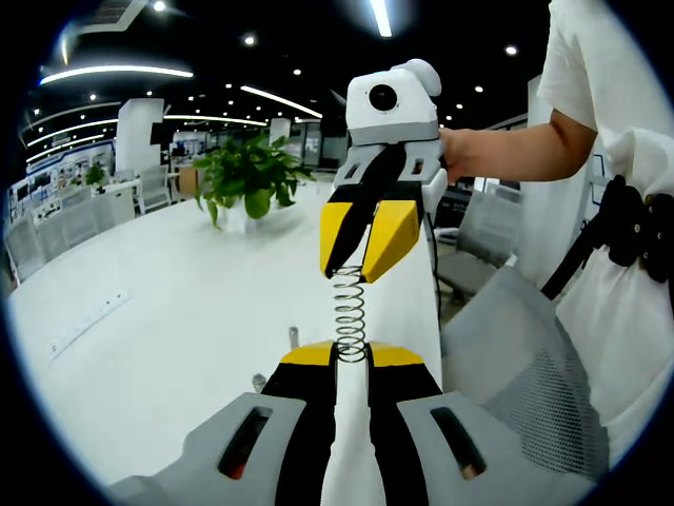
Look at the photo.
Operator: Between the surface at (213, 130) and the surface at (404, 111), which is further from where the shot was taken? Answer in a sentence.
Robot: That's the surface at (213, 130).
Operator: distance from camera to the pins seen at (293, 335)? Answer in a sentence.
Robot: The pins seen at (293, 335) sit about 9.8 inches away.
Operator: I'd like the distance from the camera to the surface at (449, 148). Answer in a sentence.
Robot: The surface at (449, 148) sits about 7.8 inches away.
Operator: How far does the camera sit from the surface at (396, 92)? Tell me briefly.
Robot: 5.5 inches or so.
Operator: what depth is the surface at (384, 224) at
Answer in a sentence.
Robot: The camera is 4.5 inches from the surface at (384, 224).
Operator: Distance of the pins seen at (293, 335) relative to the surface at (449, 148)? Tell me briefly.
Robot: roughly 10.8 inches
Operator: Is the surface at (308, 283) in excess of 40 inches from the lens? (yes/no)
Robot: No.
